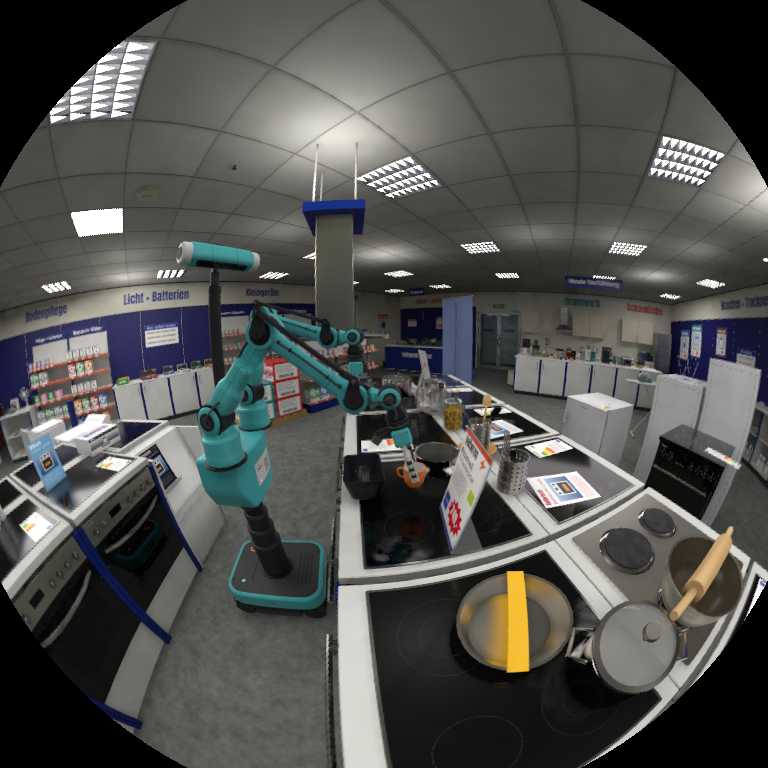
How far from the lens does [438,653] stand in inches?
11.63

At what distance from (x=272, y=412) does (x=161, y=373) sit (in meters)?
3.098

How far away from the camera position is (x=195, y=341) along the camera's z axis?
4.767 m

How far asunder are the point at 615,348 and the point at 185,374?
11.857 m

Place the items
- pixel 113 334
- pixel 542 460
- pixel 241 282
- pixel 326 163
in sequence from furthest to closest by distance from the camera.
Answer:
pixel 241 282, pixel 113 334, pixel 326 163, pixel 542 460

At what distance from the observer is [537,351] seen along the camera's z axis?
5449 mm

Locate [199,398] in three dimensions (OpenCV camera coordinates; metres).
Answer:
(-3.873, 0.304, 4.504)

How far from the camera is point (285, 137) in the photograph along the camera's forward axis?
3.633 feet

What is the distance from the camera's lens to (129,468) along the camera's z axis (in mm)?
823

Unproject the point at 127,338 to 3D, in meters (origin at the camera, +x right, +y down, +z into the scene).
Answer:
(-5.276, -0.936, 3.427)

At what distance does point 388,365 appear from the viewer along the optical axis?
8851mm

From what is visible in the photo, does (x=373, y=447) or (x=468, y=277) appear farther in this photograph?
(x=468, y=277)

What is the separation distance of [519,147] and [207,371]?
6.019 meters

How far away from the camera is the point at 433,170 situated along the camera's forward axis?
1.667 meters

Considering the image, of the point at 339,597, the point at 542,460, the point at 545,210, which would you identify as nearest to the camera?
the point at 339,597

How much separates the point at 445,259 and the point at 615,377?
447.5cm

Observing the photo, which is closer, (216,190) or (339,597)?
(339,597)

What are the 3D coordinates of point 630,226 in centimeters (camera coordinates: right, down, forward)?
(293.4, -187.4, 166.4)

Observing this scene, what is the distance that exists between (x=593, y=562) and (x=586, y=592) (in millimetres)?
111

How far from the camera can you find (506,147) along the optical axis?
1182mm

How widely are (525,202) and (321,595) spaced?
143.55 inches

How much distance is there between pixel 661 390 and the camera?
1427 mm

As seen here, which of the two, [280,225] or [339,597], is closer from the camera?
[339,597]
